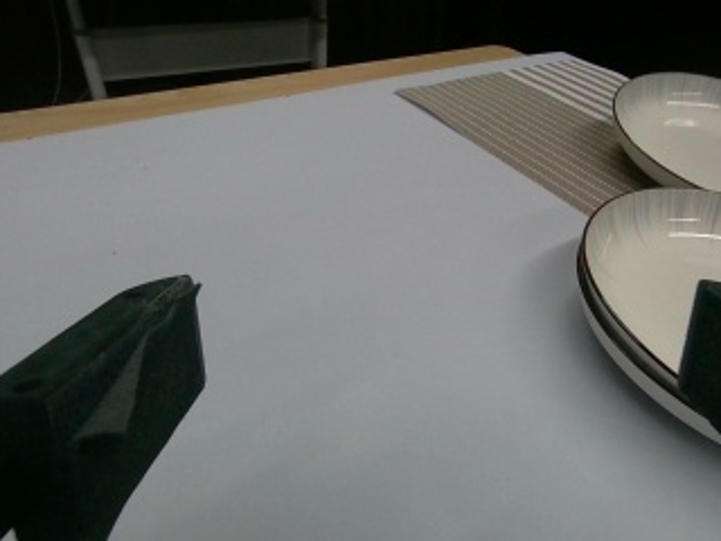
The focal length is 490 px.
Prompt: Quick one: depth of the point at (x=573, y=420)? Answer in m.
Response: 0.208

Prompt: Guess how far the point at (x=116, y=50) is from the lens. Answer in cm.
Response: 149.2

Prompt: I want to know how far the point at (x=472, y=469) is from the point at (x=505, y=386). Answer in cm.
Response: 4.6

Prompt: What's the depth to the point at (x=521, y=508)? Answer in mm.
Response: 178

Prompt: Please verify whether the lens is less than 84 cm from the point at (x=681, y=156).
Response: Yes.

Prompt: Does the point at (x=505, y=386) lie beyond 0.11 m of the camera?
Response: Yes.

